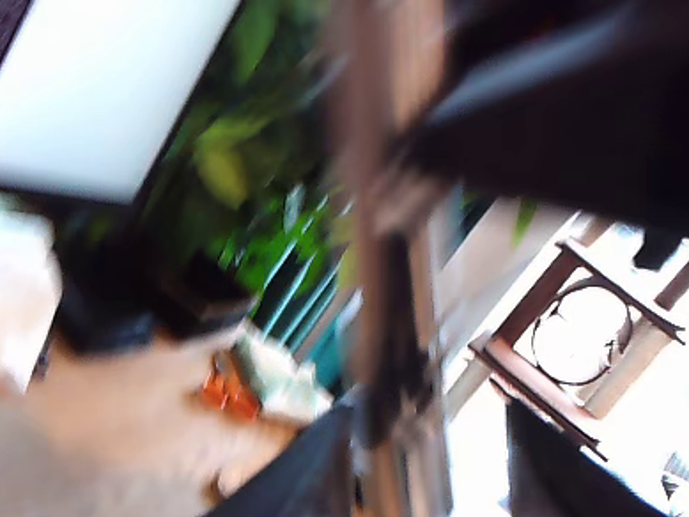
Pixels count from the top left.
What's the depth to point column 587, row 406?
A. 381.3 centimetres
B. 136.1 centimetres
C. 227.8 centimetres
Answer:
C
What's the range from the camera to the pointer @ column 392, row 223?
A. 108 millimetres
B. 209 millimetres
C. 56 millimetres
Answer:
A
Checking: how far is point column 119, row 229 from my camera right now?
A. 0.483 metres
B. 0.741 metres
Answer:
B
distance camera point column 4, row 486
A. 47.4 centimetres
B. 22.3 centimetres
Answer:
A
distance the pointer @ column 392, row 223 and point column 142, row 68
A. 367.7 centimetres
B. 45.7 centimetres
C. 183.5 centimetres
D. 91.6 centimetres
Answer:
B
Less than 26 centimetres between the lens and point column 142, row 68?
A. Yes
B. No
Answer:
B
